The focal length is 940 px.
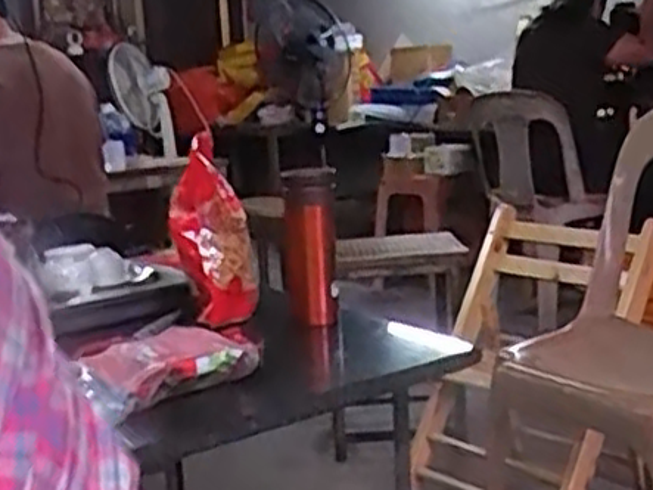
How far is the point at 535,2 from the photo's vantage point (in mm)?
2711

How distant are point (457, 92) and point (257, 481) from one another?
145.2cm

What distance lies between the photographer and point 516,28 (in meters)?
2.78

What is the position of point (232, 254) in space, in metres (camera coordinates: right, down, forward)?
(-0.123, 0.012, 1.215)

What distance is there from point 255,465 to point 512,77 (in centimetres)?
138.1

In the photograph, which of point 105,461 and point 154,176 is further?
point 154,176

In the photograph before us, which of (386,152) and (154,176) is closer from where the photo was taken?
(154,176)

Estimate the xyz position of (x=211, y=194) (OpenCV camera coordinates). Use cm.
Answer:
(-14.8, -6.5, 120.6)

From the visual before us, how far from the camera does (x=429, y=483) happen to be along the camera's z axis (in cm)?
171.8

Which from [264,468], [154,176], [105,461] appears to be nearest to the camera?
[105,461]

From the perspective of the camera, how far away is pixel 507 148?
2.59m

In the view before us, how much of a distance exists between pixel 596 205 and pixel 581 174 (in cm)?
9.3

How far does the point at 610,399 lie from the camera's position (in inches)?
46.88

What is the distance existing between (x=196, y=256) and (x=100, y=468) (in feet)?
2.78

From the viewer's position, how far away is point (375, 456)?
188.4cm

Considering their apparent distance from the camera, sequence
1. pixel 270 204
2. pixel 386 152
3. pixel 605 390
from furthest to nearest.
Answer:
pixel 386 152 → pixel 270 204 → pixel 605 390

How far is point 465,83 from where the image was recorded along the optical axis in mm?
2807

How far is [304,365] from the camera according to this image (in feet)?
4.20

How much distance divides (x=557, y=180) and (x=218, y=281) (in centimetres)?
151.0

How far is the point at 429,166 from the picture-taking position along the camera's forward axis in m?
2.86

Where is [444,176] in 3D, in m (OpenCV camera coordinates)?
(0.355, -0.206, 2.812)

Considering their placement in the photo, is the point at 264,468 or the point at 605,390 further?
the point at 264,468

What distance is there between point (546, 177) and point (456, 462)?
1.04m
